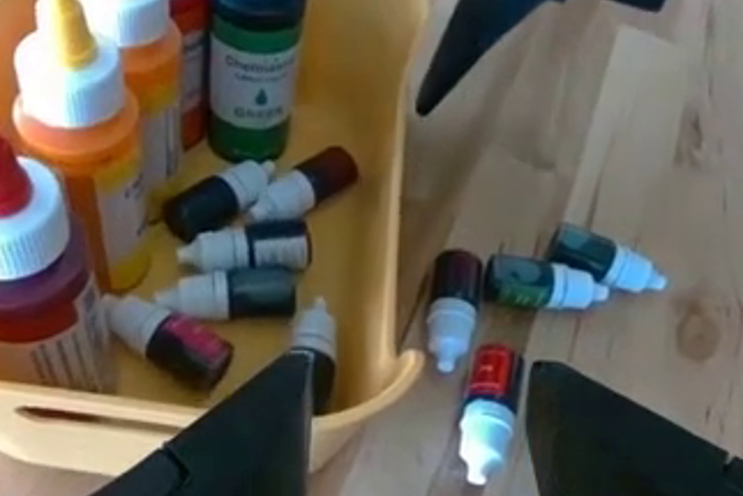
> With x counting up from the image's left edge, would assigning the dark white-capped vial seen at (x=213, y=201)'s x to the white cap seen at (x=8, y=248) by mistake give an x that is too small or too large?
Too large
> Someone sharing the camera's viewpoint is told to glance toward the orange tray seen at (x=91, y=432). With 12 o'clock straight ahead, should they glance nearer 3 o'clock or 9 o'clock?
9 o'clock
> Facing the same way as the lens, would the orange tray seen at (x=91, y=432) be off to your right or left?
Left
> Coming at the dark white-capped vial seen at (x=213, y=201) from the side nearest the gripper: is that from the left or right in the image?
Right
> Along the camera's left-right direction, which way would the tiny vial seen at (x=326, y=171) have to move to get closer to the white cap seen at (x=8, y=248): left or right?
Left
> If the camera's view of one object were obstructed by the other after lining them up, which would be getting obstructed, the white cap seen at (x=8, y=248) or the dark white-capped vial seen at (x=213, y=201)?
The dark white-capped vial
